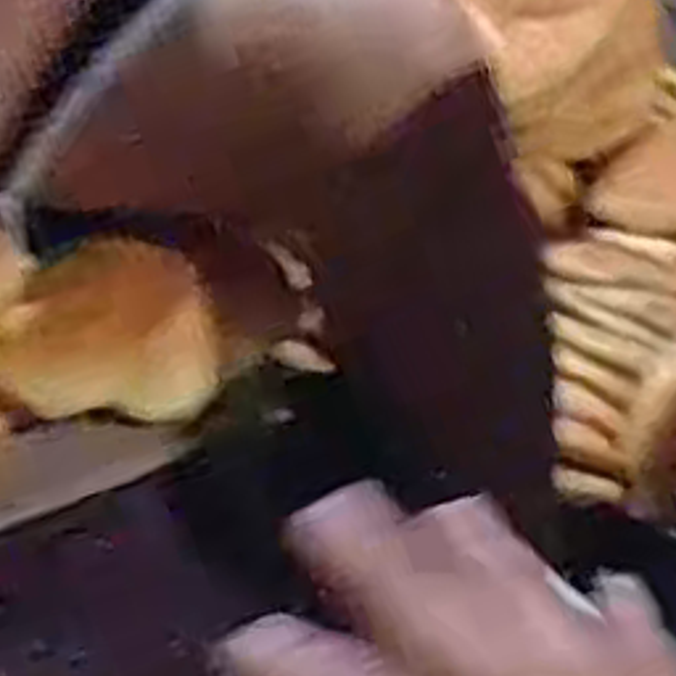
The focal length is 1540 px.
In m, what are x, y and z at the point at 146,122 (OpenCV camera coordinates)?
(-0.091, -0.101, 0.747)

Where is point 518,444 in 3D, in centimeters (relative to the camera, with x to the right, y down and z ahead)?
(9.3, 5.5, 79.2)

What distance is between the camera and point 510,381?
0.787m

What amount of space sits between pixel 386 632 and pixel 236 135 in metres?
0.504

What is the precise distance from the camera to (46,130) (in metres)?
0.750

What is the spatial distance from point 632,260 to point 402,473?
0.416 m

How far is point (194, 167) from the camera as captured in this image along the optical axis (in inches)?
29.75

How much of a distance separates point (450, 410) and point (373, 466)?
0.049 m

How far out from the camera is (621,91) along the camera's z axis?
122.0 cm

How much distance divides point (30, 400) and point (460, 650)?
0.490 meters

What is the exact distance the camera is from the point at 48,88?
742 millimetres

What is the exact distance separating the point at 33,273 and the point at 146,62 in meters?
0.139

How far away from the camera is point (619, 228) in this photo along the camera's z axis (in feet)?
3.878

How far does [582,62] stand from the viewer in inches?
47.83

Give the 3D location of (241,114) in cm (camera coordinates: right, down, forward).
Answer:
(-4.6, -10.4, 74.2)

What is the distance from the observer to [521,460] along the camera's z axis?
79.6cm

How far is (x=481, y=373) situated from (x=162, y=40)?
8.84 inches

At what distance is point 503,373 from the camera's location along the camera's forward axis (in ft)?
2.578
